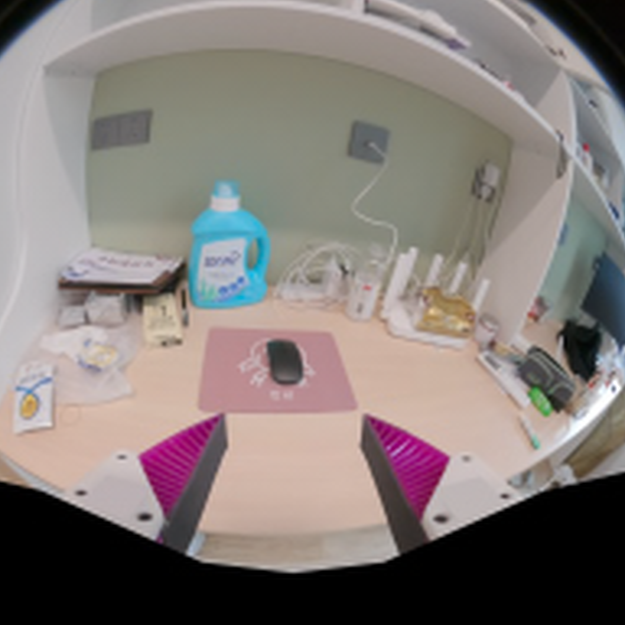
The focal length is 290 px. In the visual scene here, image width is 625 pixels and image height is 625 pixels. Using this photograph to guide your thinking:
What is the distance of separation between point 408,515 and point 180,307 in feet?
2.06

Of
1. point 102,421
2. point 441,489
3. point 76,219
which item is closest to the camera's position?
point 441,489

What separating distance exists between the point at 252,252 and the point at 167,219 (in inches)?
9.17

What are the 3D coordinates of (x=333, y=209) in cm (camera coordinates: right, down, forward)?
(5.4, -24.9, 66.1)

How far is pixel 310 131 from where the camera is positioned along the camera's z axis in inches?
21.52

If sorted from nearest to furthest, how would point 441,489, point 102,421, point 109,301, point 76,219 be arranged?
point 441,489 → point 102,421 → point 109,301 → point 76,219

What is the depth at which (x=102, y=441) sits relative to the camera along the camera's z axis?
295 mm

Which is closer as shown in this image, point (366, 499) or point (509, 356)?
point (366, 499)

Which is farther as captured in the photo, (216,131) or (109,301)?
(216,131)

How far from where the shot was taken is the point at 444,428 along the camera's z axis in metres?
0.45

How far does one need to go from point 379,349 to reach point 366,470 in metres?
0.29

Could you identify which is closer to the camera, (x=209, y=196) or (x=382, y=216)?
(x=209, y=196)

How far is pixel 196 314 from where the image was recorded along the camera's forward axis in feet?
1.94

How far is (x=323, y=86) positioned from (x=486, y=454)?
2.688ft

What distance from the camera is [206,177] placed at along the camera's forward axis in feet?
1.88

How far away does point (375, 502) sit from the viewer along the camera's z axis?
31.9 cm

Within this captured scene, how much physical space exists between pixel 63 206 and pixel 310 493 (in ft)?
2.49

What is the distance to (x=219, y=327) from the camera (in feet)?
1.87

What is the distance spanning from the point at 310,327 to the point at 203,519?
1.475 feet

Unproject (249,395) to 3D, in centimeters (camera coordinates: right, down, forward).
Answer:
(-10.2, 13.5, 44.2)

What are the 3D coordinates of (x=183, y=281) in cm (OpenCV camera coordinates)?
(-32.8, -8.0, 67.6)

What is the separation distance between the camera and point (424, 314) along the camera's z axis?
0.63 metres

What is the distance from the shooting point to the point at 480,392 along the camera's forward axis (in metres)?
0.54
